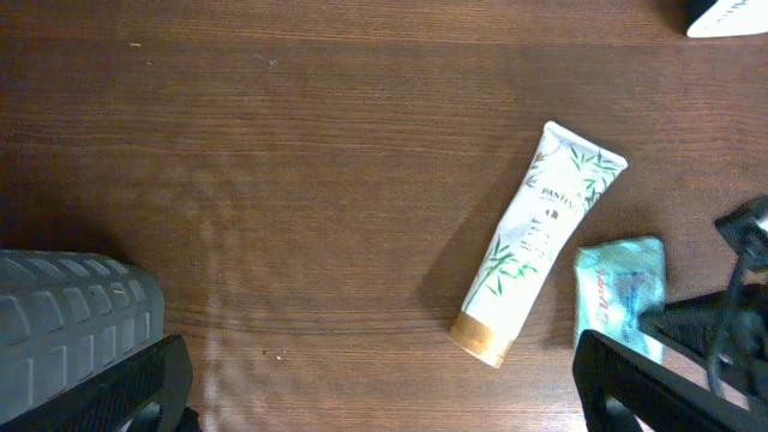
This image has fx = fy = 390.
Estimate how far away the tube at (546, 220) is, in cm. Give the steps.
Real size: about 21.1 cm
Endpoints: (477, 358), (587, 142)
Size in pixels = sqrt((587 - 477)^2 + (358 - 142)^2) = 242 px
Distance from the camera = focal length * real size / size in pixels = 390 * 21.1 / 242 = 34.0 cm
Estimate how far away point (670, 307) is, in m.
0.316
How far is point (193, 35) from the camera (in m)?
0.360
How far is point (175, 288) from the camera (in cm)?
35.2
